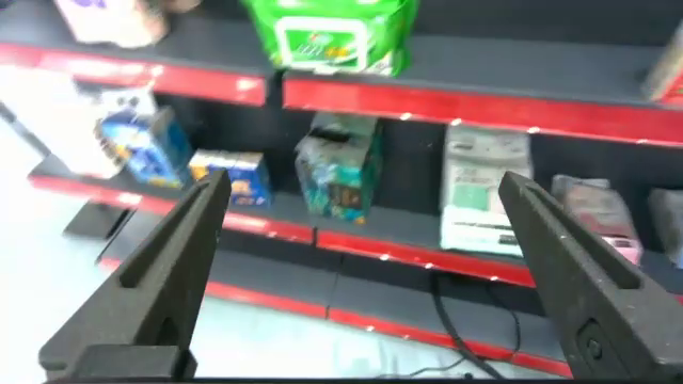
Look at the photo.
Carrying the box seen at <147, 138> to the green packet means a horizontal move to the right in the frame.
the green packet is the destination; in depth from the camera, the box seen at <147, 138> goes closer
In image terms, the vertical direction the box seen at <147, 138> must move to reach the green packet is up.
